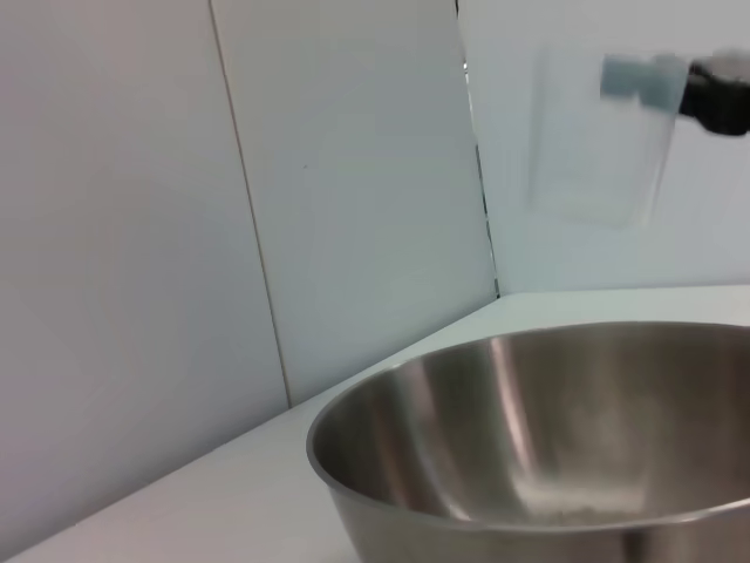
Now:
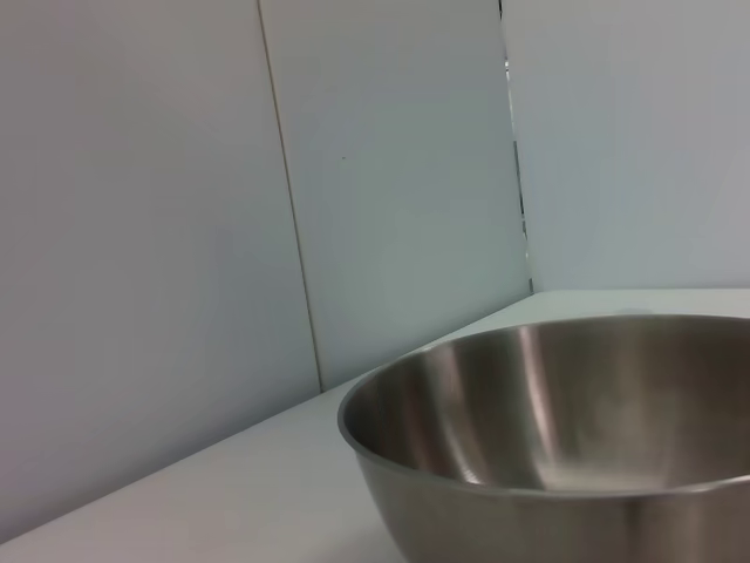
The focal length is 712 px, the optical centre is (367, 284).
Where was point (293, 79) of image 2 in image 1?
[248, 86]
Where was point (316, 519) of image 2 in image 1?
[287, 548]
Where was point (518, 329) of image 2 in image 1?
[489, 341]
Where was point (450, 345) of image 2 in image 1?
[420, 361]
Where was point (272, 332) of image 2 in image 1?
[235, 349]
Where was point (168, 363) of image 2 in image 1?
[125, 386]
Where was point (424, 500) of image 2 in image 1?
[401, 539]
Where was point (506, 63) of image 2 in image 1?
[465, 66]
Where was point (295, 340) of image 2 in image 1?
[260, 356]
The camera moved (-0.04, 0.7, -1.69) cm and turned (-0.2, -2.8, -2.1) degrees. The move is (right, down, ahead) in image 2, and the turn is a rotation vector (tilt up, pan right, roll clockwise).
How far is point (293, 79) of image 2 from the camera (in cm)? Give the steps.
In image 1: (248, 86)
Lens distortion: small
With the camera's turn undone = (248, 86) rotated by (0.2, 2.8, 2.1) degrees = (291, 81)
Parallax in x = 291 - 293 = -2 px, too small to triangulate
Estimated depth ≈ 61.8 cm
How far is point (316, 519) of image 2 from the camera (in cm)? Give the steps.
In image 1: (287, 548)
Lens distortion: small
With the camera's turn undone = (287, 548) rotated by (0.2, 2.8, 2.1) degrees = (313, 542)
Parallax in y = 542 - 519 = 23 px
Pixels from centre = 542 - 284 = 258 px
Depth = (focal length · move down - pixels from centre · move ahead) / parallax = (712 · 0.7 - 258 · (-1.69)) / 23 = (498.4 - (-436.02)) / 23 = 934.42 / 23 = 40.6 cm
